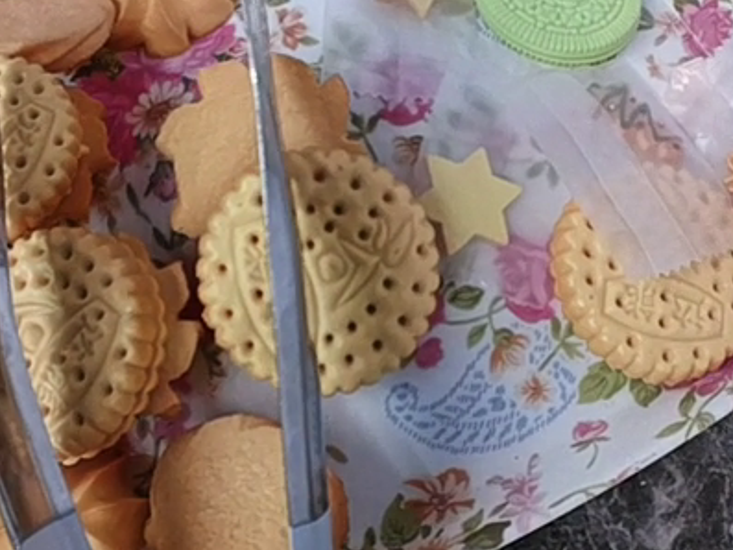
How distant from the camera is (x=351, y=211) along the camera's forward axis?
12.0 cm

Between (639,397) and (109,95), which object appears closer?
(639,397)

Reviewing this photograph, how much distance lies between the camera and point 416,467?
12.6 centimetres

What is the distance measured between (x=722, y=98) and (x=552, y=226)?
0.171ft

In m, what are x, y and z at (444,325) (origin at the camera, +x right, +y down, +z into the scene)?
(0.016, 0.011, 0.132)

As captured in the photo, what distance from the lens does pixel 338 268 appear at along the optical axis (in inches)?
4.66

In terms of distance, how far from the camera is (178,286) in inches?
4.80

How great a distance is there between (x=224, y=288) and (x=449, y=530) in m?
0.064

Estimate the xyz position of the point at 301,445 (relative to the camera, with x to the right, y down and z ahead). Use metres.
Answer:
(-0.009, 0.025, 0.090)

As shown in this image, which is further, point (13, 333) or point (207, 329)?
point (207, 329)

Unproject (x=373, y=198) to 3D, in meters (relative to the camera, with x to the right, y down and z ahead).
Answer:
(0.001, -0.015, 0.121)

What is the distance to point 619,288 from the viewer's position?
0.400ft

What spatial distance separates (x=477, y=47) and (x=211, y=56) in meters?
0.067

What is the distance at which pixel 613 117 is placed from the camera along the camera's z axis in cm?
13.6

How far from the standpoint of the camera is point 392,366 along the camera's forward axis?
121 mm

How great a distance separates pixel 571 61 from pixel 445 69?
0.031 metres

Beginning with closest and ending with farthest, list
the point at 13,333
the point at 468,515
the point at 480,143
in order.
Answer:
1. the point at 13,333
2. the point at 468,515
3. the point at 480,143

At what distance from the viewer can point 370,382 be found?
0.120 metres

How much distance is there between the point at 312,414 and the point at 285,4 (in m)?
0.113

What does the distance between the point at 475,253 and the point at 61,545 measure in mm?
100

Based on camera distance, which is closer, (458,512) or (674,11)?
(458,512)

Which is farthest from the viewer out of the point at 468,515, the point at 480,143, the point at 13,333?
the point at 480,143

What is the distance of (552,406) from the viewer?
0.128 metres
